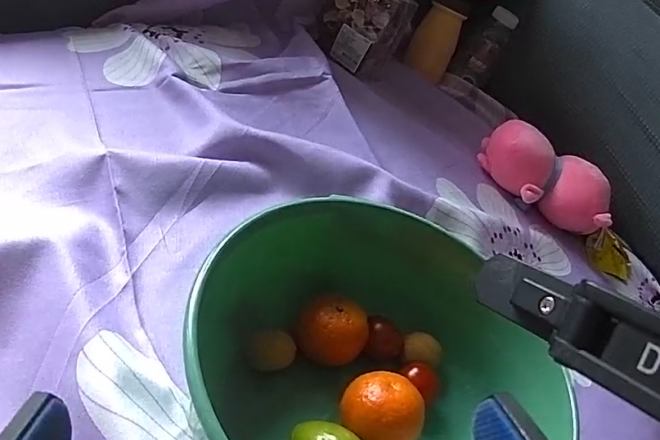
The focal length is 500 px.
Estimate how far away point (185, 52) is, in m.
0.471
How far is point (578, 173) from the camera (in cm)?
50.2
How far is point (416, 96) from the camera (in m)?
0.617
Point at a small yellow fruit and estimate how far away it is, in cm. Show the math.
Position in the image: (269, 352)
Endpoints: (244, 350), (296, 350)
Apparent span = 296 - 244 = 52 px
Physical span ≈ 2.8 cm
Distance = focal length * physical span / apparent span = 500 * 2.8 / 52 = 26.9 cm
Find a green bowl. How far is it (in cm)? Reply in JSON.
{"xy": [369, 252], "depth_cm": 29.8}
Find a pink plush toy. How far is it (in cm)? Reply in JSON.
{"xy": [569, 190], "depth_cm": 50.2}
